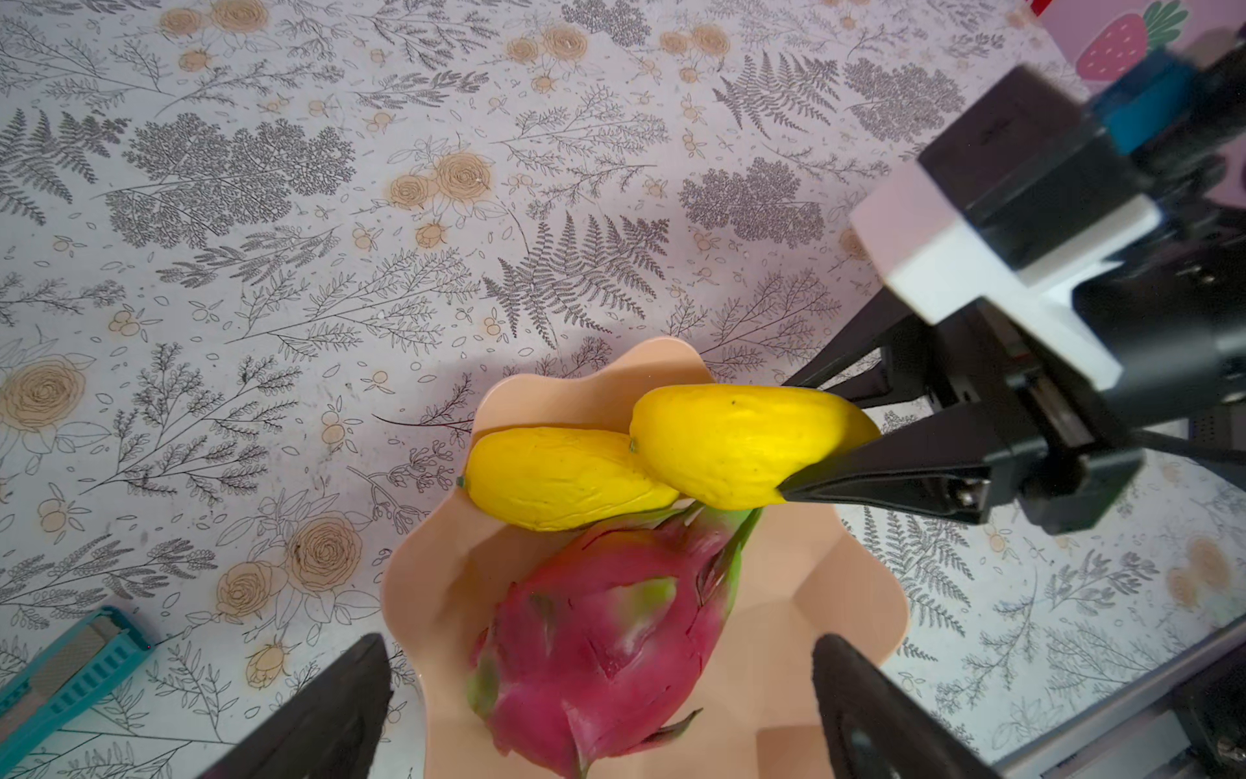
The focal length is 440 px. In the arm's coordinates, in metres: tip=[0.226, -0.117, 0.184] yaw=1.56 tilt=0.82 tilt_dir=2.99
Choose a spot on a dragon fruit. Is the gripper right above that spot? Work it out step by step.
Dragon fruit: pixel (590, 655)
Going straight down, the gripper lands at: (570, 619)
Gap right in the picture ~ 0.008 m
Gap up in the picture ~ -0.012 m
Picture right, in the arm's axes = (cos(yaw), sin(yaw)) = (cos(1.56), sin(1.56)) = (0.011, 1.000)
Picture up, in the arm's axes = (-sin(yaw), cos(yaw)) = (-1.000, 0.011)
Move = gap right * picture right + gap up * picture up = 0.008 * (0.011, 1.000) + (-0.012) * (-1.000, 0.011) = (0.012, 0.008) m
Goal = tip + move = (0.226, -0.117) + (0.012, 0.008) = (0.238, -0.109) m
Length of the move = sqrt(0.012**2 + 0.008**2) = 0.014 m
Lined up (within 0.02 m)? 0.014 < 0.02, so yes
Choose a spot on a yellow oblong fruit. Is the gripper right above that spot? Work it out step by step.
Yellow oblong fruit: pixel (720, 439)
Going straight down, the gripper lands at: (570, 619)
Gap right in the picture ~ 0.062 m
Gap up in the picture ~ 0.067 m
Picture right, in the arm's axes = (cos(yaw), sin(yaw)) = (cos(1.56), sin(1.56)) = (0.011, 1.000)
Picture up, in the arm's axes = (-sin(yaw), cos(yaw)) = (-1.000, 0.011)
Move = gap right * picture right + gap up * picture up = 0.062 * (0.011, 1.000) + 0.067 * (-1.000, 0.011) = (-0.066, 0.063) m
Goal = tip + move = (0.226, -0.117) + (-0.066, 0.063) = (0.160, -0.054) m
Length of the move = sqrt((-0.066)**2 + 0.063**2) = 0.091 m
Lined up (within 0.02 m)? 0.091 >= 0.02, so no
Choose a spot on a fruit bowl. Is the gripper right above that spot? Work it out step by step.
Fruit bowl: pixel (815, 585)
Going straight down, the gripper lands at: (570, 619)
Gap right in the picture ~ 0.143 m
Gap up in the picture ~ 0.009 m
Picture right, in the arm's axes = (cos(yaw), sin(yaw)) = (cos(1.56), sin(1.56)) = (0.011, 1.000)
Picture up, in the arm's axes = (-sin(yaw), cos(yaw)) = (-1.000, 0.011)
Move = gap right * picture right + gap up * picture up = 0.143 * (0.011, 1.000) + 0.009 * (-1.000, 0.011) = (-0.007, 0.143) m
Goal = tip + move = (0.226, -0.117) + (-0.007, 0.143) = (0.219, 0.026) m
Length of the move = sqrt((-0.007)**2 + 0.143**2) = 0.143 m
Lined up (within 0.02 m)? 0.143 >= 0.02, so no
